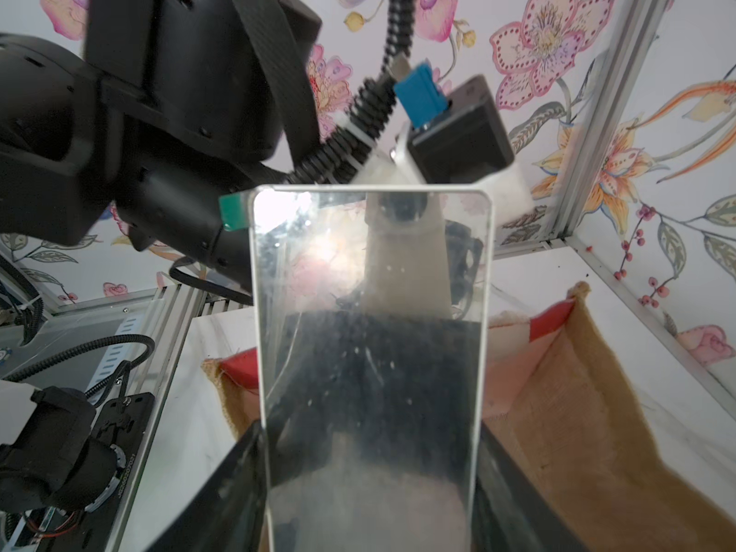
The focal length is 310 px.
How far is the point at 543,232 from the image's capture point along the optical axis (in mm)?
625

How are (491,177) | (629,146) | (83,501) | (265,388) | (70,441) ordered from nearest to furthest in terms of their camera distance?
(265,388), (491,177), (70,441), (83,501), (629,146)

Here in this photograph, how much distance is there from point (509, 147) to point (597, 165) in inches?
21.66

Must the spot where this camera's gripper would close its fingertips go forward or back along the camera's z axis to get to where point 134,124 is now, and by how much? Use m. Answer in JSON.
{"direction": "forward", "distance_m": 0.022}

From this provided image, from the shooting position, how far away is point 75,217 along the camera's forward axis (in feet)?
0.392

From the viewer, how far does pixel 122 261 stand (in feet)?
1.864

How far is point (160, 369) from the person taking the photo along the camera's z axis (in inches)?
19.02

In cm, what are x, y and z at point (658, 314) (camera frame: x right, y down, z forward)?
(43.0, 5.2, 46.1)

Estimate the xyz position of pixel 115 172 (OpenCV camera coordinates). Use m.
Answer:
(-0.104, -0.040, 0.125)

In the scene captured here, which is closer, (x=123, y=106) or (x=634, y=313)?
(x=123, y=106)

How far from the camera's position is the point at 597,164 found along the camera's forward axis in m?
0.512

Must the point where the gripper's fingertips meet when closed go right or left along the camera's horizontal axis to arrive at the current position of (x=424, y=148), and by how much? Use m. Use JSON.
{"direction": "right", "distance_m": 0.020}

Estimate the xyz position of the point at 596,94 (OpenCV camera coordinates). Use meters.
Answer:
(0.352, -0.260, 0.467)

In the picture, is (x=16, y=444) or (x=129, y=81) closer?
(x=129, y=81)

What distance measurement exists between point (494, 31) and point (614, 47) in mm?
178

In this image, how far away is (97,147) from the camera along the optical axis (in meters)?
0.114

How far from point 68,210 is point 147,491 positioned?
39.7 centimetres

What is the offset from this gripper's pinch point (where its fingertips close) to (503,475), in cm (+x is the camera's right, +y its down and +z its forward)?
(3.3, -0.3, -2.1)

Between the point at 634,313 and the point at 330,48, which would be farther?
the point at 634,313

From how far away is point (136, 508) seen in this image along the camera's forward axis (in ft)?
1.196

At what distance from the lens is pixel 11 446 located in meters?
0.277

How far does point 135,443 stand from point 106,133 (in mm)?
435

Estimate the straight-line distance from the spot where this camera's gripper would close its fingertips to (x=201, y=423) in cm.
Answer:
42.1

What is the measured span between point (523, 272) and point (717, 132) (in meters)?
0.270

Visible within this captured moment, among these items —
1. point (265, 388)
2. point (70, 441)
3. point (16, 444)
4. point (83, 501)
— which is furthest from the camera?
point (83, 501)

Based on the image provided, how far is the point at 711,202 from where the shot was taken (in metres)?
0.375
